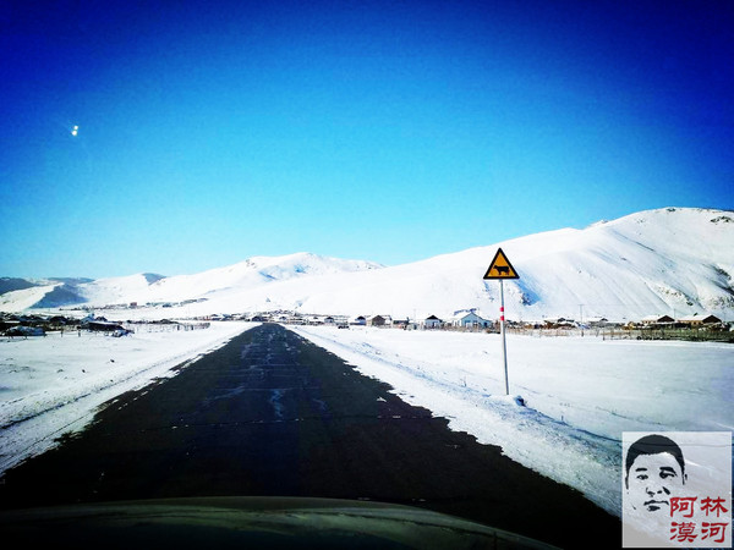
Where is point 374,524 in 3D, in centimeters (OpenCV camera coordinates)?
(5, 173, 279)

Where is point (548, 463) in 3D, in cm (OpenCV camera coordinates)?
(234, 243, 521)

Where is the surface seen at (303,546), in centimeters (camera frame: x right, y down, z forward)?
(-36, 157, 234)

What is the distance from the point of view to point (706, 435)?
6.90 meters

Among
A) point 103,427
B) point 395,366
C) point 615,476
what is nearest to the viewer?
point 615,476

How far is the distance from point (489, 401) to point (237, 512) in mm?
7798

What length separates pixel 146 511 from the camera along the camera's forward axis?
2.84 metres

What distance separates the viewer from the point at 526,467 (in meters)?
5.07

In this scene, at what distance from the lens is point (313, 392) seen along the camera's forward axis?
11.1 metres

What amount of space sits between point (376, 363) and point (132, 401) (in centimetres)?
1123

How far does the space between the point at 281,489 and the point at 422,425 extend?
3571mm

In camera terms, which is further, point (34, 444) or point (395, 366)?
point (395, 366)

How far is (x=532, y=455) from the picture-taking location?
18.3 ft

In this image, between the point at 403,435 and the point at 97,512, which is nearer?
the point at 97,512

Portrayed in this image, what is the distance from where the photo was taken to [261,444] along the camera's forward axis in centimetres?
630

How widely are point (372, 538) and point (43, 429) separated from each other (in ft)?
25.0

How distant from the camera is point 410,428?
721cm

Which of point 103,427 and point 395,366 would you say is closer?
point 103,427

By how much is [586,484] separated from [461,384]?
8.42 meters

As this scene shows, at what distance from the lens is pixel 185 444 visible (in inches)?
250

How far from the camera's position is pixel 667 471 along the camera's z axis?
484 cm

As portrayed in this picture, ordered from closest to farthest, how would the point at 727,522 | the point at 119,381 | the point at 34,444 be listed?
the point at 727,522 < the point at 34,444 < the point at 119,381

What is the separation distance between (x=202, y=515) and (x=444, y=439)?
4.47 metres
